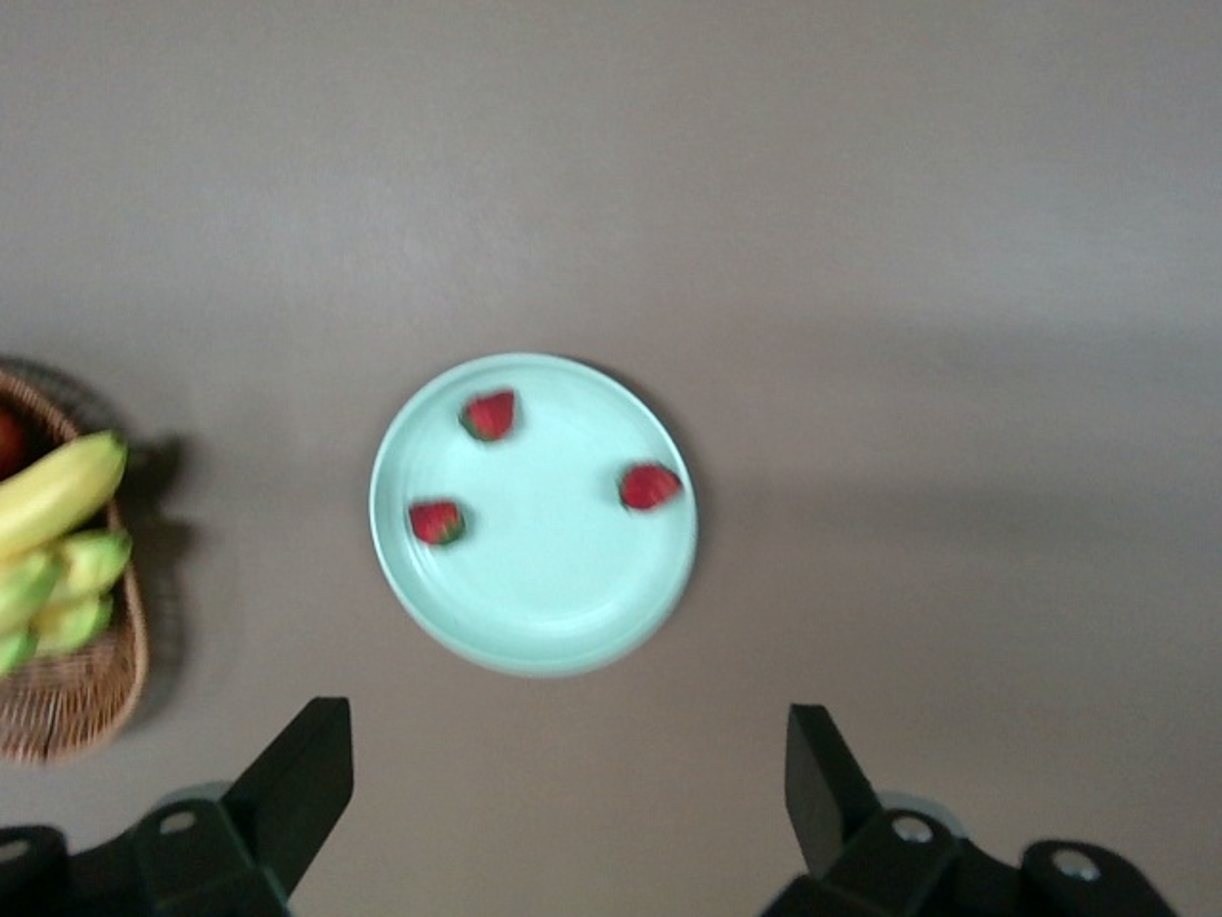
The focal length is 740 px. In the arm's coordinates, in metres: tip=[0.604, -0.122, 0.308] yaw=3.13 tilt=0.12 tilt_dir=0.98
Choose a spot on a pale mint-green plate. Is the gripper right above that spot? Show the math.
Pale mint-green plate: pixel (558, 581)
Spot straight below the gripper: (631, 481)
Offset right in the image ≈ -0.050 m
Offset up in the image ≈ -0.071 m
Image right, in the arm's axes = (cos(yaw), sin(yaw)) = (cos(3.13), sin(3.13)) = (-1.000, 0.012)
Image up, in the arm's axes = (-sin(yaw), cos(yaw)) = (-0.012, -1.000)
Move = offset right × image right + offset up × image up = -0.050 × (-1.000, 0.012) + (-0.071) × (-0.012, -1.000) = (0.051, 0.070) m
New position = tip + move = (0.604, -0.122) + (0.051, 0.070) = (0.655, -0.052) m
Length of the move = √(0.051² + 0.070²) = 0.087 m
Lined up (within 0.02 m)? 0.087 ≥ 0.02, so no
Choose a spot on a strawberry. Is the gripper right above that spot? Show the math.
Strawberry: pixel (646, 486)
Spot straight below the gripper: (631, 481)
Offset right in the image ≈ 0.008 m
Offset up in the image ≈ -0.002 m
Image right, in the arm's axes = (cos(yaw), sin(yaw)) = (cos(3.13), sin(3.13)) = (-1.000, 0.012)
Image up, in the arm's axes = (-sin(yaw), cos(yaw)) = (-0.012, -1.000)
Move = offset right × image right + offset up × image up = 0.008 × (-1.000, 0.012) + (-0.002) × (-0.012, -1.000) = (-0.008, 0.002) m
New position = tip + move = (0.604, -0.122) + (-0.008, 0.002) = (0.596, -0.120) m
Length of the move = √((-0.008)² + 0.002²) = 0.008 m
Lined up (within 0.02 m)? 0.008 < 0.02, so yes
